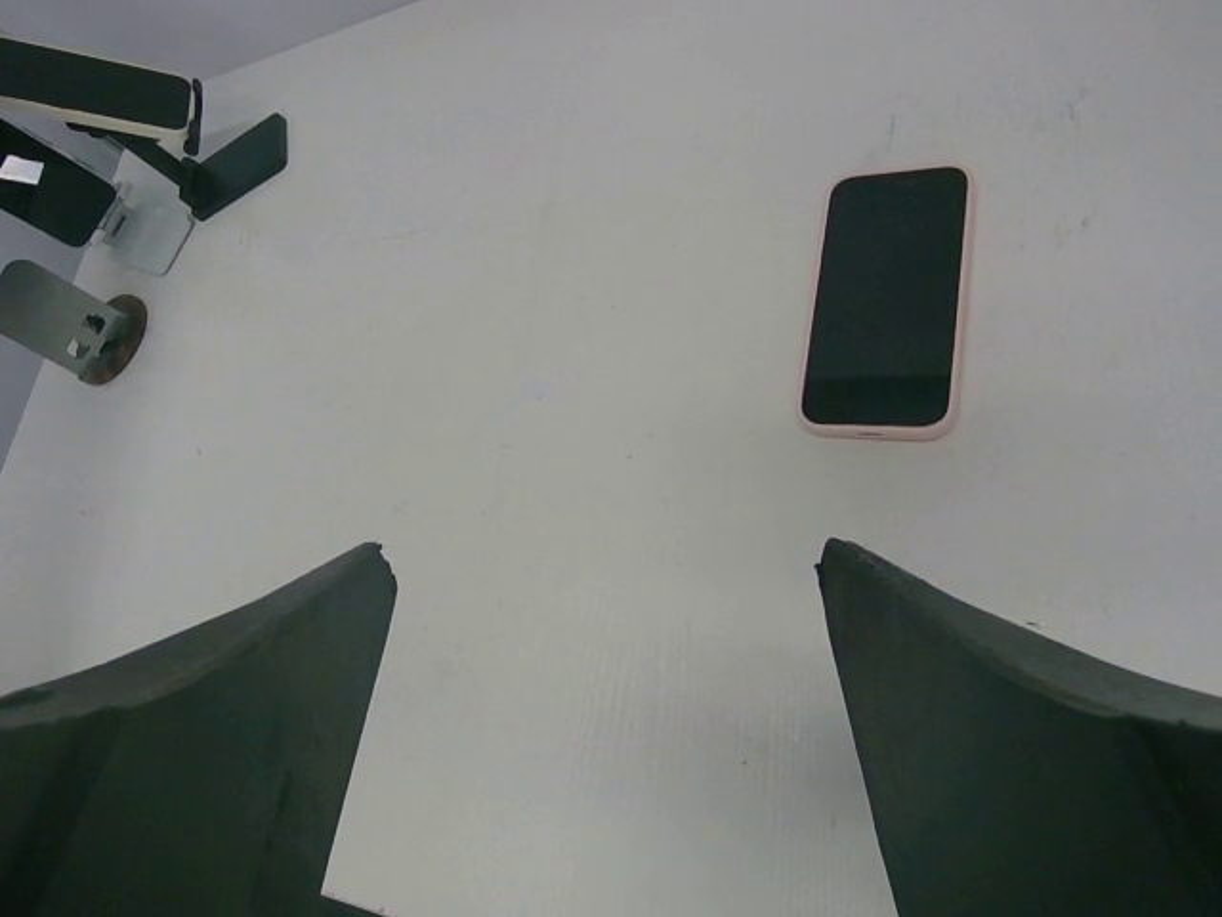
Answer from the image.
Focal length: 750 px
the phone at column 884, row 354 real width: 7.4 centimeters
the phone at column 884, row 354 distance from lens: 36.8 centimeters
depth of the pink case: 35.3 centimeters
